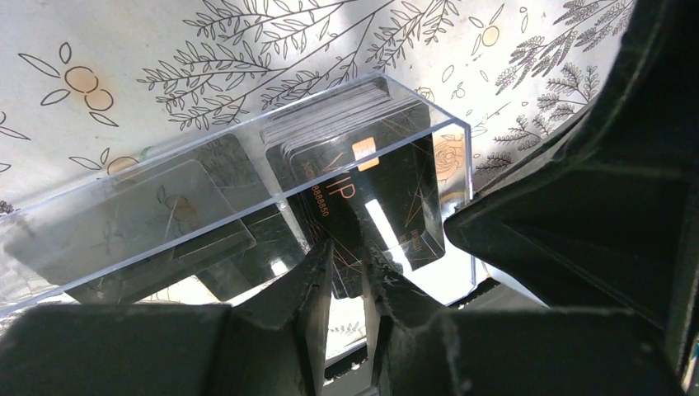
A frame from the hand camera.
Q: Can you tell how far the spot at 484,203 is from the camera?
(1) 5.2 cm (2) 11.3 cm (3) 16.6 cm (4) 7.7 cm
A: 2
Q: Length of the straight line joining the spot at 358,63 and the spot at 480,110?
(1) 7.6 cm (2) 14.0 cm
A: 1
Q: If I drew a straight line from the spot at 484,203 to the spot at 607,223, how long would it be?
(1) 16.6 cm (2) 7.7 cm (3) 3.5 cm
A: 3
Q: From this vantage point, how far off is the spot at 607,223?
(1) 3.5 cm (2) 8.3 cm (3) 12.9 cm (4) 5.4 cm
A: 2
